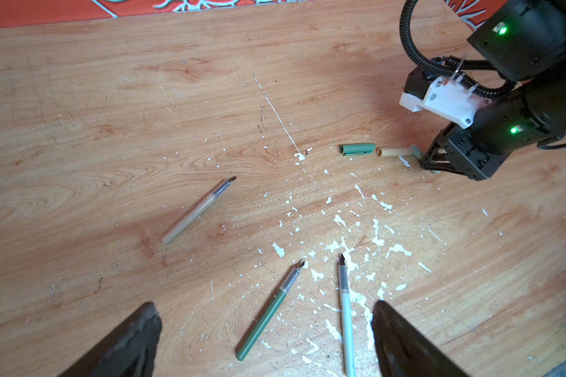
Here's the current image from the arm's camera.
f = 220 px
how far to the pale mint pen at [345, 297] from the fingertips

20.9 centimeters

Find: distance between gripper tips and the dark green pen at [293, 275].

18.3 centimeters

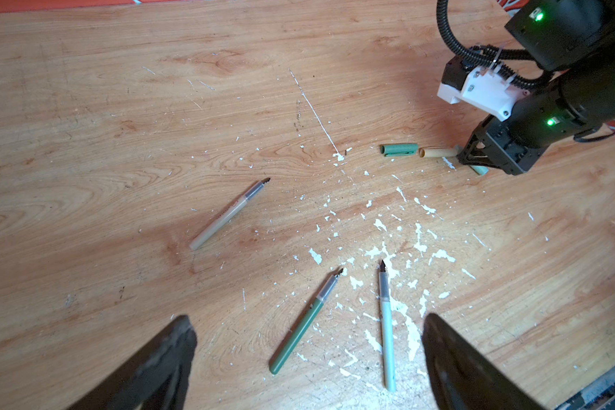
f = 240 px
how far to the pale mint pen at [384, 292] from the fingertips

20.9 centimeters

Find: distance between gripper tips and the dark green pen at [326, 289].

18.2 centimeters

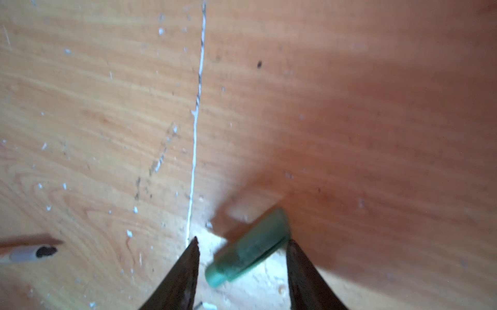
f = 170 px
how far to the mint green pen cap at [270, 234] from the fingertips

1.6 centimeters

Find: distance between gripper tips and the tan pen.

16.8 centimeters

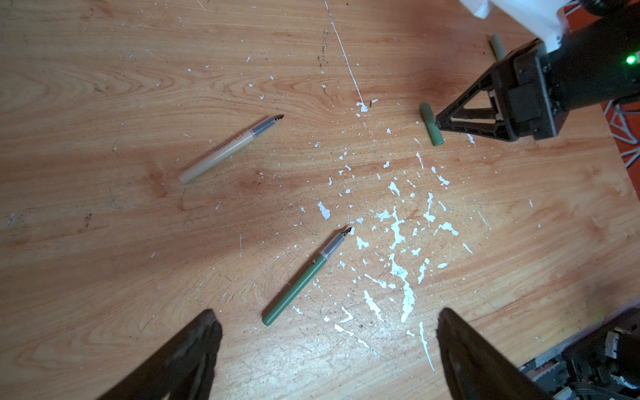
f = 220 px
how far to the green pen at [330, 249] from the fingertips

14.3 centimeters

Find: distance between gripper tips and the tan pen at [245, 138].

19.2 centimeters

